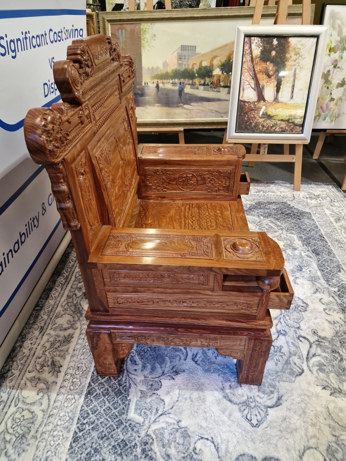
Okay, the gold picture frame at pixel (x=189, y=94) versus the wooden chair backrest at pixel (x=88, y=136): which one's closer to the camera?
a) the wooden chair backrest b) the gold picture frame
a)

Which is more close to camera, the carved wooden bracket foot at pixel (x=254, y=360) or the framed landscape painting at pixel (x=182, y=60)?
a) the carved wooden bracket foot b) the framed landscape painting
a)

At what distance from the camera does the spot at pixel (x=97, y=271) appear?
a) 0.3 m b) 1.2 m c) 0.1 m d) 0.6 m
b)

What's farther from the viewpoint: the spot at pixel (x=337, y=213) or the spot at pixel (x=326, y=281)?
a) the spot at pixel (x=337, y=213) b) the spot at pixel (x=326, y=281)
a)

Where along the depth axis is the spot at pixel (x=208, y=241), counting from the camera?
a) 2.0 m b) 1.2 m c) 3.1 m
b)

I need the actual distance from the wooden chair backrest at pixel (x=88, y=136) to the carved wooden bracket foot at pixel (x=254, y=360), not the on-screen one.
a) 2.5 m b) 1.5 m c) 0.9 m
c)

